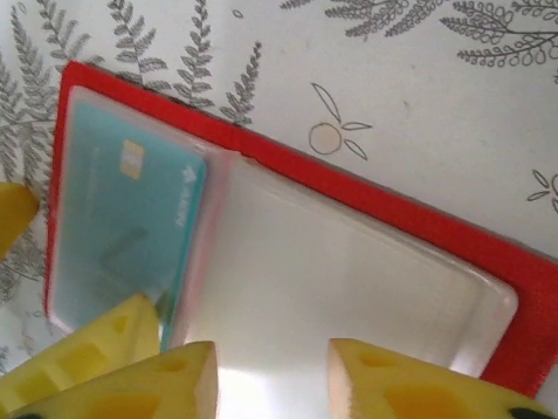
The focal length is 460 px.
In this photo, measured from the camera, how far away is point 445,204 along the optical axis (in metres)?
0.101

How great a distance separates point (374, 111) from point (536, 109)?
33 mm

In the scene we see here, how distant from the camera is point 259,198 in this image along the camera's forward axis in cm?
11.9

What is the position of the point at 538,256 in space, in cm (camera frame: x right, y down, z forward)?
(5.3, 1.0, 9.4)

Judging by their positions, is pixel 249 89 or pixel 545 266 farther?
pixel 249 89

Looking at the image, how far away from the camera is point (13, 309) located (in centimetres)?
20.4

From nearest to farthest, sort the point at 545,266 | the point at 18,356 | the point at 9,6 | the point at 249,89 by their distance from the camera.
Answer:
the point at 545,266, the point at 249,89, the point at 9,6, the point at 18,356

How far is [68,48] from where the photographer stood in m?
0.153

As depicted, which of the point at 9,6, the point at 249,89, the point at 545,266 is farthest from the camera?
the point at 9,6

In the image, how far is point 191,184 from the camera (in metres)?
0.124

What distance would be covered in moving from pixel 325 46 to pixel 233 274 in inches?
2.56

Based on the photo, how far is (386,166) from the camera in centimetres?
10.6

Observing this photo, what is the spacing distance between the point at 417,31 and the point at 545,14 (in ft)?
0.079

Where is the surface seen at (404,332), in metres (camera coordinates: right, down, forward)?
(0.029, 0.029, 0.108)

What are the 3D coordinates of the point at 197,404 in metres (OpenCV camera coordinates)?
(-0.013, 0.030, 0.071)

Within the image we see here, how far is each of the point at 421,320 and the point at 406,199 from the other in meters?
0.028

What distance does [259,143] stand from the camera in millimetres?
120

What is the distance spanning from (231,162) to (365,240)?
0.135 feet

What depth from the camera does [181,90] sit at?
132mm

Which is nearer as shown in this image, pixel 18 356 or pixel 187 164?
pixel 187 164

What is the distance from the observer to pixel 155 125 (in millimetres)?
132

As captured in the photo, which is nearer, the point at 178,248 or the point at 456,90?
the point at 456,90
